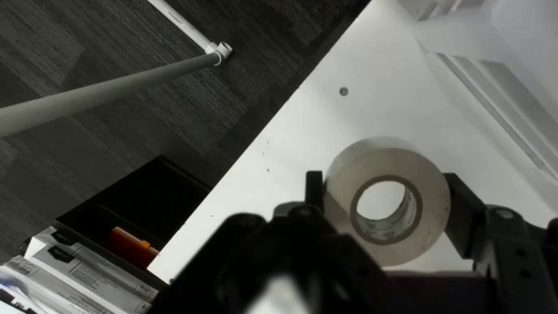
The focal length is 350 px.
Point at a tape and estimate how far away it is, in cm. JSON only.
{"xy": [379, 159], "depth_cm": 14.9}
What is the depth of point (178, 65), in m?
0.83
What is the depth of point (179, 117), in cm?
117.4
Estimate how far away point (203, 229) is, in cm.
39.0
